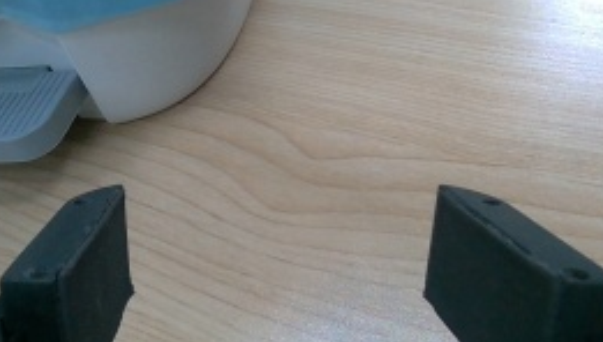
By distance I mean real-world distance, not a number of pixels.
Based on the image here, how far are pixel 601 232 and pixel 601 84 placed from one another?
62 millimetres

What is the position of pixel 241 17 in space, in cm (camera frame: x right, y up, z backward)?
(-2.7, 6.7, -22.1)

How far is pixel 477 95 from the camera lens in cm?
19.0

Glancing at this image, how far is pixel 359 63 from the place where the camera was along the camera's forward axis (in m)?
0.21

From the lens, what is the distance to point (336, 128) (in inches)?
7.36

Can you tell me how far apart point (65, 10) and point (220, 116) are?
0.229 ft

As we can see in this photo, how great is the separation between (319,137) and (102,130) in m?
0.09

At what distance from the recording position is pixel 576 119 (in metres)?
0.18

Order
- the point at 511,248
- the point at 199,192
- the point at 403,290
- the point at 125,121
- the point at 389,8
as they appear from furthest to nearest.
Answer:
1. the point at 389,8
2. the point at 125,121
3. the point at 199,192
4. the point at 403,290
5. the point at 511,248

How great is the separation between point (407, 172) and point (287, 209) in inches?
1.63

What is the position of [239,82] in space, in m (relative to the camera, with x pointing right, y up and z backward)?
(-0.027, 0.037, -0.209)

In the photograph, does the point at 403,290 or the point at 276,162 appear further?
the point at 276,162

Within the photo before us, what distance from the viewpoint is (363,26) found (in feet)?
0.73

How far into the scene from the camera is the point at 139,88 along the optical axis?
0.606ft

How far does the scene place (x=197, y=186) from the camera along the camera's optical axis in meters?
0.17

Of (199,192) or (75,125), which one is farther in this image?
(75,125)

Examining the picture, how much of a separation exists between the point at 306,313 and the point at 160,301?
4.4 cm

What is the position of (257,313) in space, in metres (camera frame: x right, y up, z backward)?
(-0.013, -0.041, -0.143)

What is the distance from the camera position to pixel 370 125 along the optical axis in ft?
0.61

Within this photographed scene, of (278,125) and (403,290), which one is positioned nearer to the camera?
(403,290)

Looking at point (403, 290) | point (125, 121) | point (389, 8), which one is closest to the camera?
point (403, 290)

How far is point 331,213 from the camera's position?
0.536ft
